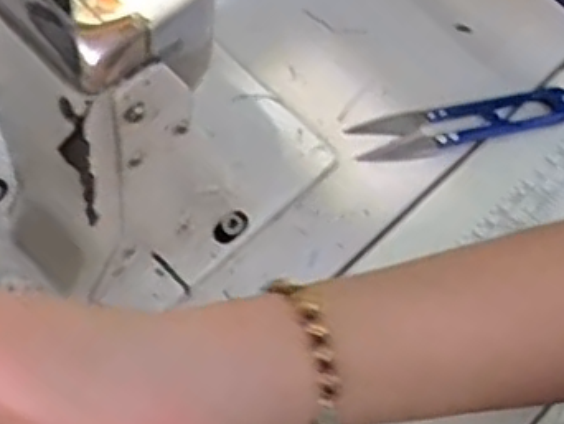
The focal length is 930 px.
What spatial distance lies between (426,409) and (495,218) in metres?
0.164

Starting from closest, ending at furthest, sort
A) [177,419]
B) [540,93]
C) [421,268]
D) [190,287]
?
1. [177,419]
2. [421,268]
3. [190,287]
4. [540,93]

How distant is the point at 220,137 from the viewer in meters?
0.451

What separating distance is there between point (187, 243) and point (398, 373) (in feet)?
0.513

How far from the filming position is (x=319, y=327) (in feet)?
0.938

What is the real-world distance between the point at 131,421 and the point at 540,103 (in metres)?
0.299

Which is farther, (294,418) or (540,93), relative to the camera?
(540,93)

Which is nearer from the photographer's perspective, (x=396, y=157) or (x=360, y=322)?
(x=360, y=322)

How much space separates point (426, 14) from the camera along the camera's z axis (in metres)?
0.508

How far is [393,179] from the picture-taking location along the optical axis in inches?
17.99

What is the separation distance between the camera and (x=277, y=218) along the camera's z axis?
0.441m

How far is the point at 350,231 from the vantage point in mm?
446

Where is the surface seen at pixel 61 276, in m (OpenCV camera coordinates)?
(-0.096, 0.028, 0.418)

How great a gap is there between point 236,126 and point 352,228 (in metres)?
0.075

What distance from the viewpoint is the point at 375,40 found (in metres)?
0.502

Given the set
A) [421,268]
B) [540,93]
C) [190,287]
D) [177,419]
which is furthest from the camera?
[540,93]

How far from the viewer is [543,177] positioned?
458 millimetres

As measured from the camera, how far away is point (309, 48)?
49.2 centimetres

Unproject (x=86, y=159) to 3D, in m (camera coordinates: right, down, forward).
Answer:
(-0.064, -0.018, 0.315)

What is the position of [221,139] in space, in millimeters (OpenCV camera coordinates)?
(-29, -35, 451)

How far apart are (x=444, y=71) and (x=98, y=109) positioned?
0.250 metres

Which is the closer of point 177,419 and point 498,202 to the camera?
point 177,419

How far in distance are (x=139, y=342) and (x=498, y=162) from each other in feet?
0.834
